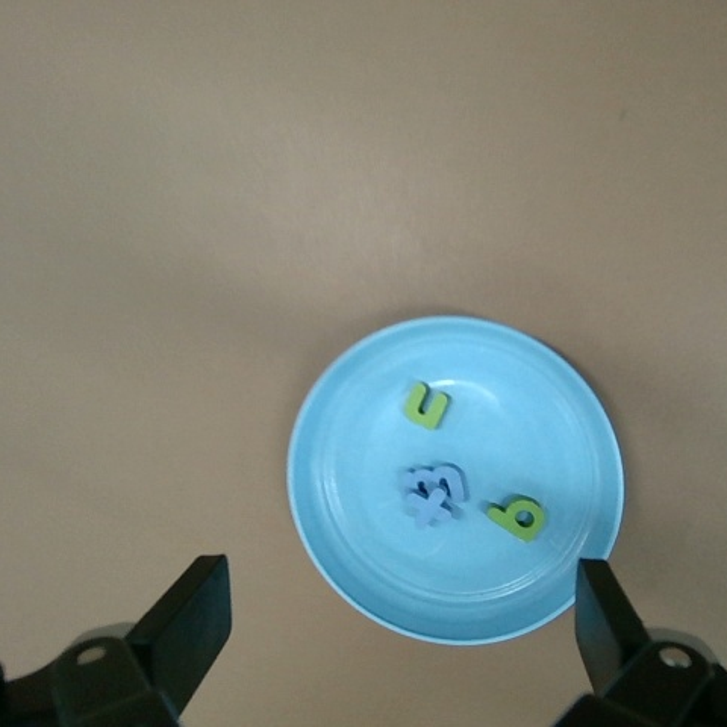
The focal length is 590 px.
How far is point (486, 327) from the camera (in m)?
0.33
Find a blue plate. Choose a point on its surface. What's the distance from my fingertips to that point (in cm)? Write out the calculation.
Where the fingertips would meet: pixel (402, 592), depth: about 16.4 cm
Blue plate: pixel (527, 432), depth: about 35.2 cm
Forward = object depth - fingertip depth = 35.2 - 16.4 = 18.8 cm
Right of the fingertips: about 6.3 cm
Down from the fingertips: about -2.5 cm
Distance = sqrt(forward^2 + right^2 + down^2) = sqrt(18.8^2 + 6.3^2 + (-2.5)^2) = 20.0 cm
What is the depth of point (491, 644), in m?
0.38
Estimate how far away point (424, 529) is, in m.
0.37
